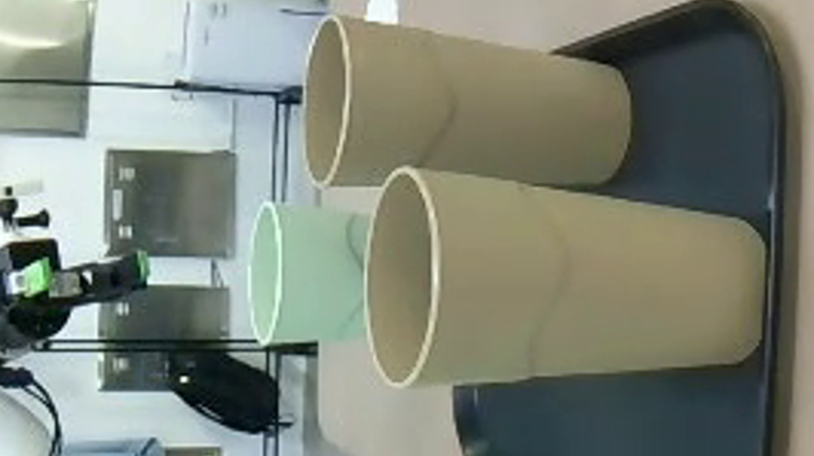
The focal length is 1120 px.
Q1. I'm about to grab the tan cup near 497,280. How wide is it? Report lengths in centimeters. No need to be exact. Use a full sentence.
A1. The tan cup near 497,280 measures 7 cm across.

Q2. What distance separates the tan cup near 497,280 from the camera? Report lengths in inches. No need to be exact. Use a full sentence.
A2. From the viewpoint of this photo, the tan cup near 497,280 is 16 in away.

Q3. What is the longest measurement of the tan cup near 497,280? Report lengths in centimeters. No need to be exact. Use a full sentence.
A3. The physical length of the tan cup near 497,280 comes to roughly 17 cm.

